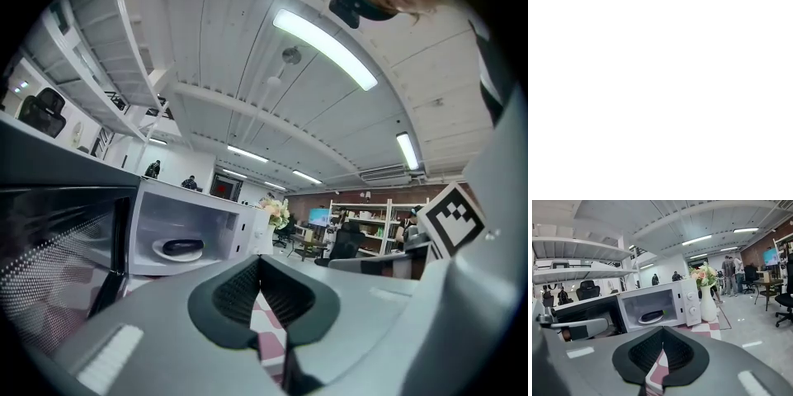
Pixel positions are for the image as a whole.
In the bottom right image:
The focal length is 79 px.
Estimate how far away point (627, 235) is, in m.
2.098
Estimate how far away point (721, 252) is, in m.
4.181
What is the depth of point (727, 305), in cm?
201.2
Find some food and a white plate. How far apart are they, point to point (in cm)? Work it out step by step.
Food: at (653, 314), depth ≈ 44.2 cm
White plate: at (639, 321), depth ≈ 42.4 cm
Offset in the image plane ≈ 8.4 cm
Depth offset = 44.2 - 42.4 = 1.8 cm
Straight-line distance = √(offset in the image plane² + depth offset²) = √(8.4² + 1.8²) = 8.6 cm
